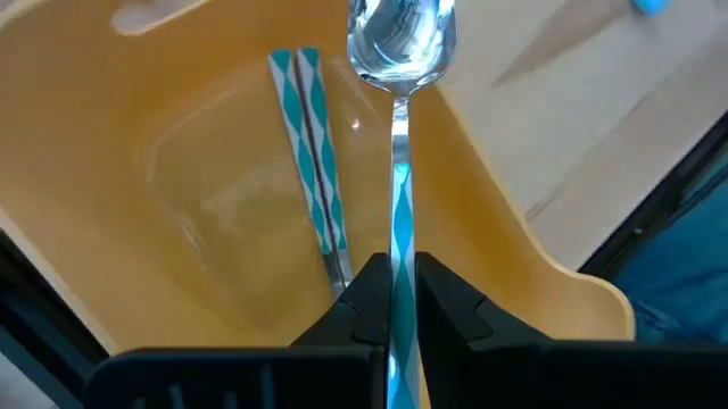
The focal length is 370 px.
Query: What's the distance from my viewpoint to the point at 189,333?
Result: 14.5 centimetres
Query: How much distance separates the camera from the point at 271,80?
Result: 17.7 centimetres
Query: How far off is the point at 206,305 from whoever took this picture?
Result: 16.3 centimetres
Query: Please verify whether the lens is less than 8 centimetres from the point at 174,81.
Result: no
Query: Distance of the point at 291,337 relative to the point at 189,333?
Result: 5.0 centimetres
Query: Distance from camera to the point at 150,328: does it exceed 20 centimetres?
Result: no
